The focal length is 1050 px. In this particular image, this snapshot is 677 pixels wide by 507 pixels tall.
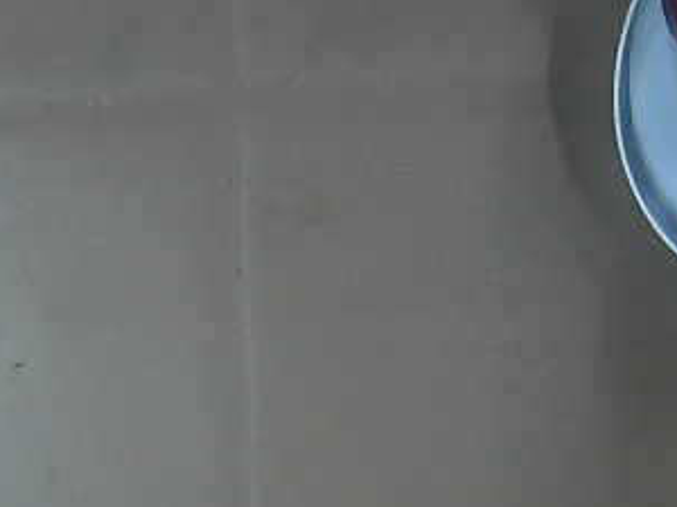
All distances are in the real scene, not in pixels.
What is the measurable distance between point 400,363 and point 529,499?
0.084 metres

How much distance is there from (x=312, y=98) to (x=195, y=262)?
0.080 m

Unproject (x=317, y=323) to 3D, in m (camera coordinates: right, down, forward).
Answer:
(-0.009, 0.029, 0.431)

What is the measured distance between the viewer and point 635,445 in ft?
1.511

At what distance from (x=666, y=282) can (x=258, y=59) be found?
0.190 metres

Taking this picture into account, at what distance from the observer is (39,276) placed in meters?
0.411

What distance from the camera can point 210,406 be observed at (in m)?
0.432

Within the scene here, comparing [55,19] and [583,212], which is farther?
[583,212]

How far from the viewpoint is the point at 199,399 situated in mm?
430

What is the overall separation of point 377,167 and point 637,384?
0.144 m

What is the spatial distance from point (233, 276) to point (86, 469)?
10.4 centimetres

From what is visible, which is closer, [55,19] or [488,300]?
[55,19]

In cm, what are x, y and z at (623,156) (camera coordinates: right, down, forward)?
(10.7, -3.6, 41.7)

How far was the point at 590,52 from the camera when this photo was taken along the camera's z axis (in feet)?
1.399

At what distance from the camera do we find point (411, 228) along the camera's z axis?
0.429 metres

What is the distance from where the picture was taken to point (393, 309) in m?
0.435

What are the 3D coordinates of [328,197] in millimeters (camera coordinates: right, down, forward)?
(-4, -22, 422)

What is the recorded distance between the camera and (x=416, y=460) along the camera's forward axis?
44.8 centimetres

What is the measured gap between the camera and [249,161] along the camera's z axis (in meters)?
0.415

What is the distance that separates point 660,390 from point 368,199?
149 millimetres

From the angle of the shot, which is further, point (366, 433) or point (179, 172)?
point (366, 433)
